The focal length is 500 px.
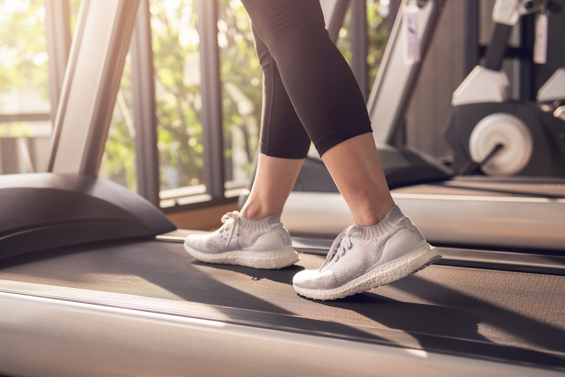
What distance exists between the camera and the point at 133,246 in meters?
1.44

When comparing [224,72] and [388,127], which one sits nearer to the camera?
[388,127]

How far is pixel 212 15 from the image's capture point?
9.64ft

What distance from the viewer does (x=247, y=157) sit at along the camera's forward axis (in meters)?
3.59

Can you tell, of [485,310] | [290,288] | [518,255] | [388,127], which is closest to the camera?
[485,310]

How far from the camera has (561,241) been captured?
1555 mm

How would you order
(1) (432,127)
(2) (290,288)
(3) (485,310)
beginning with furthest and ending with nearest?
1. (1) (432,127)
2. (2) (290,288)
3. (3) (485,310)

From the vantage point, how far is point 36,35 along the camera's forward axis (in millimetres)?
2277

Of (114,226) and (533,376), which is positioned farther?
(114,226)

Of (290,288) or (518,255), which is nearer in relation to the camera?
(290,288)

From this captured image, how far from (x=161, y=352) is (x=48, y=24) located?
6.52 feet

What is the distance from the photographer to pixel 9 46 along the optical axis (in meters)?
2.16

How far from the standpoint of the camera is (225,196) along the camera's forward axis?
3.21m

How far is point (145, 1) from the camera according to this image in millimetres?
2582

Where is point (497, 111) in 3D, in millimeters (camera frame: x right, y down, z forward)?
(1349, -483, 3111)

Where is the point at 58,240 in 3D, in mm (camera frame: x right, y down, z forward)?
(-630, 147, 1396)

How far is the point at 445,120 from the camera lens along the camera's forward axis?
556 centimetres

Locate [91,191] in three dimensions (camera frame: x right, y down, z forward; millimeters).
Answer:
(-593, 9, 1540)

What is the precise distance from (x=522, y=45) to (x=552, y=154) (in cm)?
134

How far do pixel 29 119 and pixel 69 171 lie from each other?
0.92 meters

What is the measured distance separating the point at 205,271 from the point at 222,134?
202 cm

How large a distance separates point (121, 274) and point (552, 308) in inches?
33.4

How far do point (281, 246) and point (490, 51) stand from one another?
2722 millimetres
